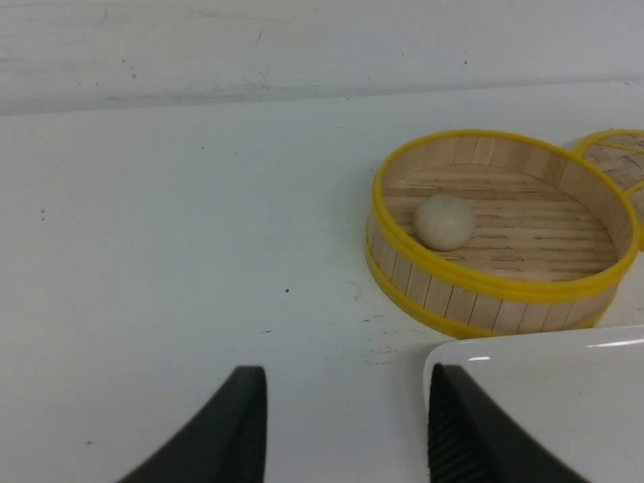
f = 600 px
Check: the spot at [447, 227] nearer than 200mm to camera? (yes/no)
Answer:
No
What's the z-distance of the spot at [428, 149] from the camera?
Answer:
599mm, roughly.
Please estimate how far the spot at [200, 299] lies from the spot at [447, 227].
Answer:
I'd say 214mm.
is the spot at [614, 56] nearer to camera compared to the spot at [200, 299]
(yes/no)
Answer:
No
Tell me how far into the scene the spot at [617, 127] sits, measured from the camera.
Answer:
The spot at [617, 127] sits about 754mm away.
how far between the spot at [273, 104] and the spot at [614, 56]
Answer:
Around 476mm, point to point.
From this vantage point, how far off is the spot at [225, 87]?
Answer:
Estimated at 748mm.
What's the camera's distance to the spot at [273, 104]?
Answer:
Roughly 747mm from the viewpoint.
